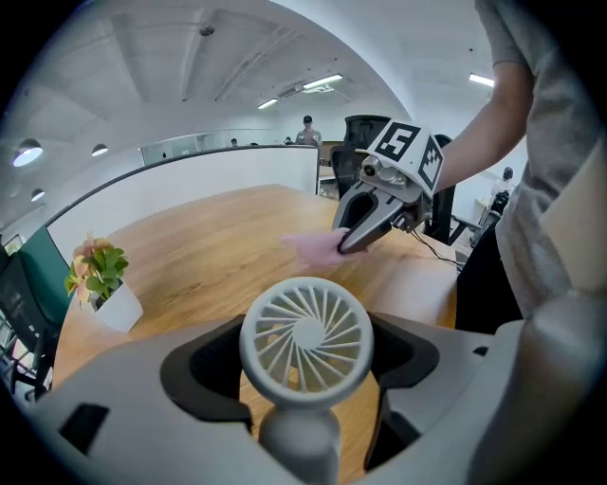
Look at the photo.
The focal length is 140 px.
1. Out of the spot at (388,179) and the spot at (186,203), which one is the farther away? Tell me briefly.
I think the spot at (186,203).
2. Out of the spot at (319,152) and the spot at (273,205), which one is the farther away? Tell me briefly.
I think the spot at (319,152).
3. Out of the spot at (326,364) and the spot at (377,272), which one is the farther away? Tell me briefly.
I think the spot at (377,272).
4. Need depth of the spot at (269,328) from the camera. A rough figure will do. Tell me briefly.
Depth: 7 cm.
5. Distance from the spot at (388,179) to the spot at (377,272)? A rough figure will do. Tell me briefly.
I'd say 17 cm.
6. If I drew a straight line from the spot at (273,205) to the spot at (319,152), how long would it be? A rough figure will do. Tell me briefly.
Around 84 cm, point to point.
